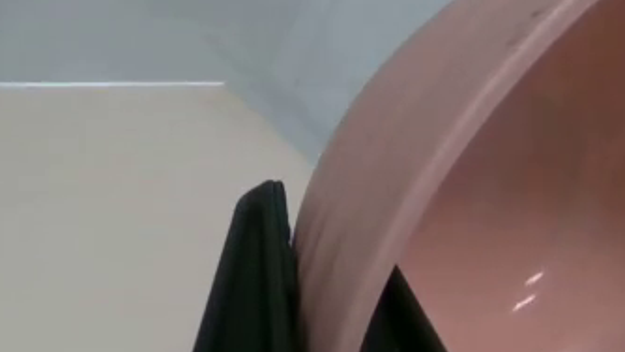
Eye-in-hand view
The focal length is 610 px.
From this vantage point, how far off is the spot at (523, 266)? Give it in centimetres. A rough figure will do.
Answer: It's about 16cm away.
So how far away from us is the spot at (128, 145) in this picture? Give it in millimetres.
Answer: About 673mm.
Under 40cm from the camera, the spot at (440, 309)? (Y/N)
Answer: Y
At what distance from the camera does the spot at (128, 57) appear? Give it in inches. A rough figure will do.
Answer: 30in or so.
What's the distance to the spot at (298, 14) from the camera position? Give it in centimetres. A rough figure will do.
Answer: That's 96cm.
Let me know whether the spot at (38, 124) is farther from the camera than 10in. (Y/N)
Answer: Y
